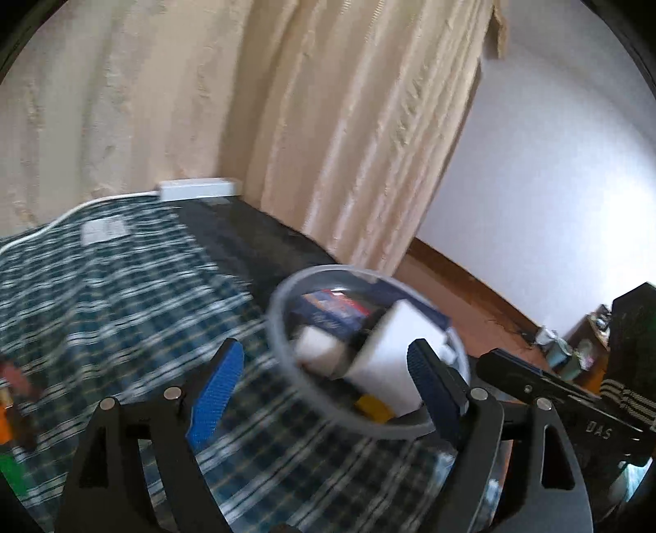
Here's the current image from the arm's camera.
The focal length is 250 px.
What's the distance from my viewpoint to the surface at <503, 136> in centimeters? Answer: about 162.3 cm
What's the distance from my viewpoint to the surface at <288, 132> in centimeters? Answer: about 49.0 cm
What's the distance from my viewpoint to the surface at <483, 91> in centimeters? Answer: about 155.0 cm
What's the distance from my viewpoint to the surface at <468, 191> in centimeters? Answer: about 202.3 cm
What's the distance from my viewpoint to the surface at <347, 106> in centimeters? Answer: about 45.2 cm
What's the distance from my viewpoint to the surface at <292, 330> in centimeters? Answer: about 22.2 cm
